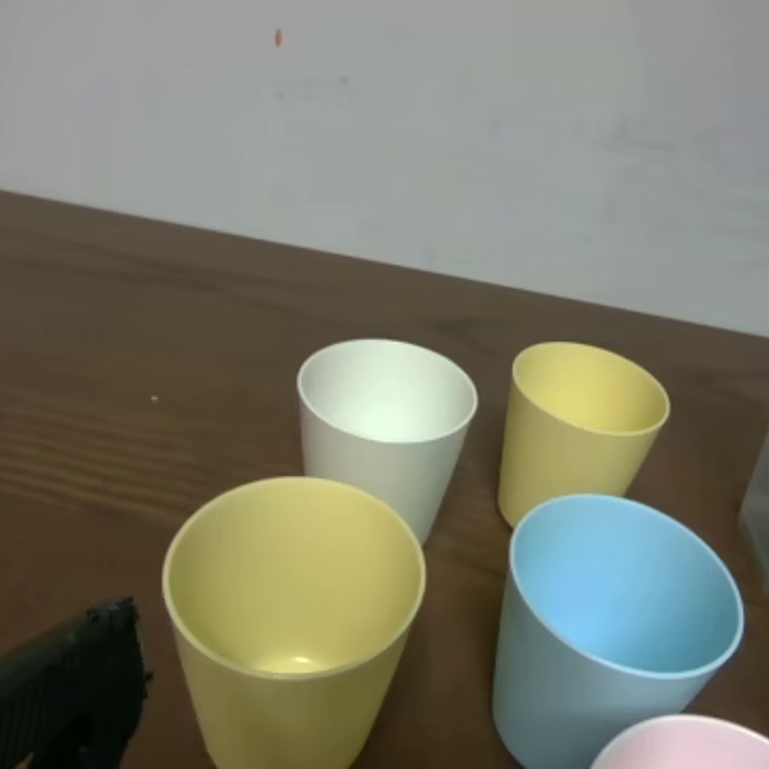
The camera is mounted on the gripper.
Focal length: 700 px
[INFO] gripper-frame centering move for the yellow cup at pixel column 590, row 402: 6.8 cm to the right / 9.3 cm down.
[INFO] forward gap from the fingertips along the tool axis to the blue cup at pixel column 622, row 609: 13.4 cm.
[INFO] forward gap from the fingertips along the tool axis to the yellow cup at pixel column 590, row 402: 24.7 cm.
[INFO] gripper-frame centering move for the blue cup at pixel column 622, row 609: 6.4 cm to the right / 12.6 cm down.
